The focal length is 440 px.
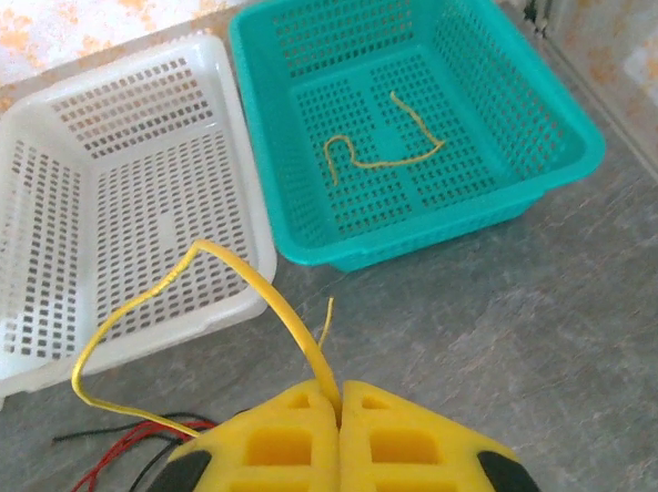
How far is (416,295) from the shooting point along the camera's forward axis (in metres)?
0.402

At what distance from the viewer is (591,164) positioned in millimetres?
309

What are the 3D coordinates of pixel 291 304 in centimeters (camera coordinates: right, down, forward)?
(-3.6, 5.6, 42.4)

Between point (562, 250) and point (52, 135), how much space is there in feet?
1.875

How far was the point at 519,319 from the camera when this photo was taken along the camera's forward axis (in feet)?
1.220

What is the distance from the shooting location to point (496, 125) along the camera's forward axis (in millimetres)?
436

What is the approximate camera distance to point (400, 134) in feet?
1.608

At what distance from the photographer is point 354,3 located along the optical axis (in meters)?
0.508

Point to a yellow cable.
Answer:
(261,288)

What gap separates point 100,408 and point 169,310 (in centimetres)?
10.7

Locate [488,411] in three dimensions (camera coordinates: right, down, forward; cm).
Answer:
(12.8, 13.3, 34.4)

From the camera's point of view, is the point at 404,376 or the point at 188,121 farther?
the point at 188,121

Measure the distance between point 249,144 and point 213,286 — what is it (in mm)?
150

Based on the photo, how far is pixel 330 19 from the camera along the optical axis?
51.3 cm

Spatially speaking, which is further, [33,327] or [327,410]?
[33,327]

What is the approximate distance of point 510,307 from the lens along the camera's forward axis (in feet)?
1.240

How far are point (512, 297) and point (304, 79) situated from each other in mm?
370

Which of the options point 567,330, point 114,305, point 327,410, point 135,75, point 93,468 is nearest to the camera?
point 327,410
